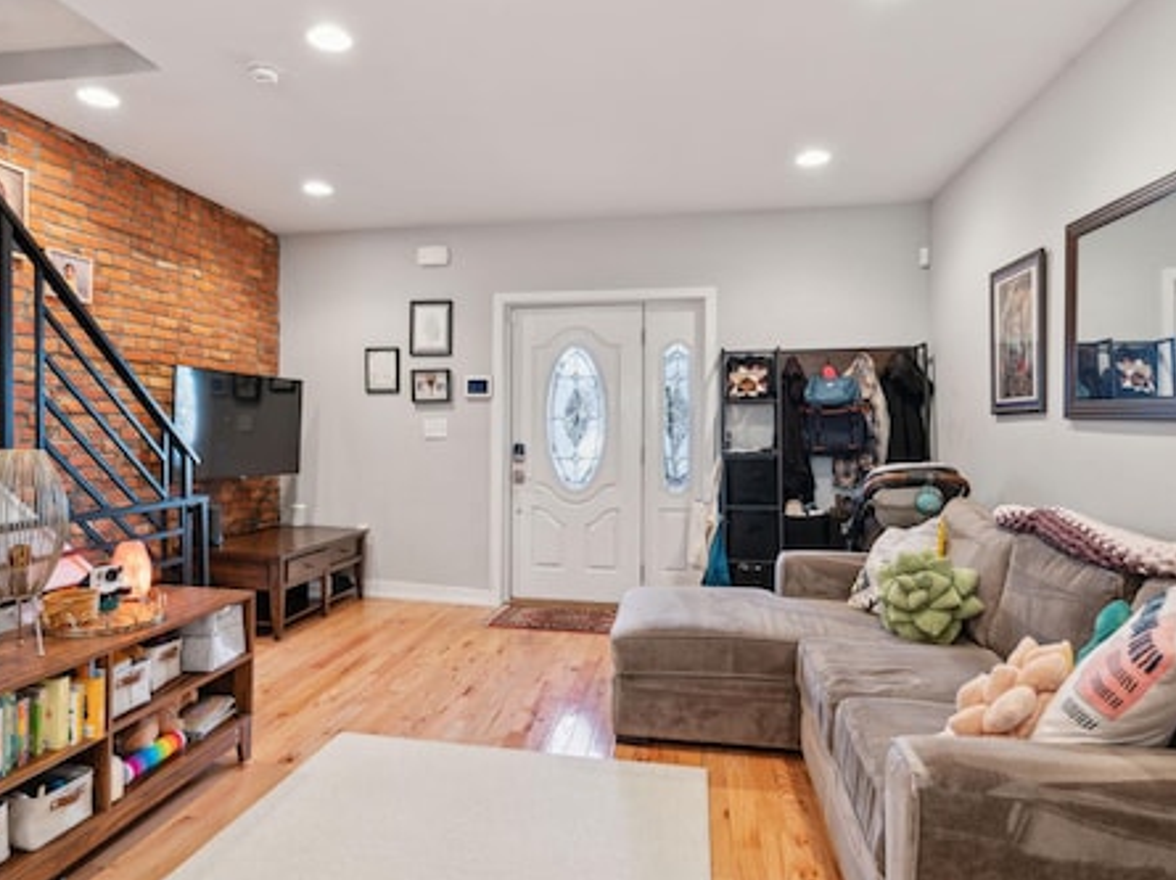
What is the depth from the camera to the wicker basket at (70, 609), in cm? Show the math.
Edges: (42, 614), (99, 614)
True size across the line of sight ≈ 16.1 cm
Size in the image = 99 − 42 = 57 px
Focal length ≈ 740 px
Distance from the camera = focal length × true size ÷ size in the image = 740 × 16.1 ÷ 57 = 209.0 cm
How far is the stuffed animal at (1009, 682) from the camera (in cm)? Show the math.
Edges: (944, 729), (1070, 643)
True size across the line of sight ≈ 34.2 cm
Size in the image = √((1070 − 944)² + (729 − 643)²) = 153 px
Distance from the camera = focal length × true size ÷ size in the image = 740 × 34.2 ÷ 153 = 165.4 cm
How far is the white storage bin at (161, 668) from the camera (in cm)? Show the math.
Edges: (163, 641), (163, 687)
True size across the line of sight ≈ 15.1 cm
Size in the image = 687 − 641 = 46 px
Distance from the camera = focal length × true size ÷ size in the image = 740 × 15.1 ÷ 46 = 242.9 cm
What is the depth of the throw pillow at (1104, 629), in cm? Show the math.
Edges: (1131, 601), (1075, 659)
True size across the line of sight ≈ 18.9 cm
Size in the image = √((1131 − 1075)² + (659 − 601)²) = 81 px
Distance from the camera = focal length × true size ÷ size in the image = 740 × 18.9 ÷ 81 = 172.7 cm
